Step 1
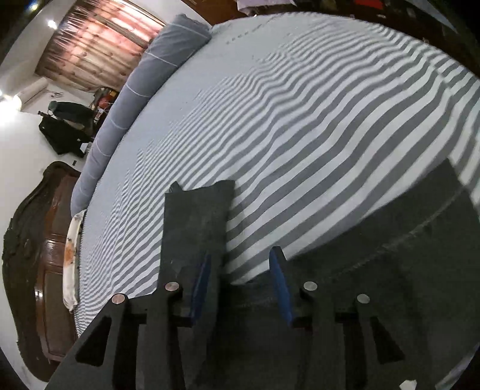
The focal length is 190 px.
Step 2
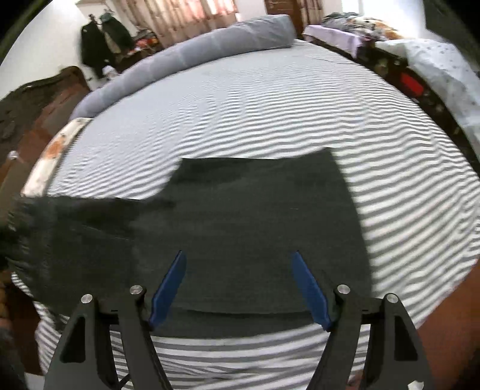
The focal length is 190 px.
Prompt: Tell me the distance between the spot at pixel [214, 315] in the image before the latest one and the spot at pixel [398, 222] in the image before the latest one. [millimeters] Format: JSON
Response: {"value_mm": 153}

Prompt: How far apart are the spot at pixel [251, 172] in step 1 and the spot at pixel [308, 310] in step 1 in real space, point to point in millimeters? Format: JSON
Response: {"value_mm": 134}

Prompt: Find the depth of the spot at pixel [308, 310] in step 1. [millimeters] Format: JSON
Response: {"value_mm": 62}

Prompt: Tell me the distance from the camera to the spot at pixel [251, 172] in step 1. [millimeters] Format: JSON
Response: {"value_mm": 173}

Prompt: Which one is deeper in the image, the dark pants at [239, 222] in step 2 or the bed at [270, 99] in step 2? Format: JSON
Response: {"value": "bed"}

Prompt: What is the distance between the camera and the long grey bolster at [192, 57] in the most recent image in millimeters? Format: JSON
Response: {"value_mm": 687}

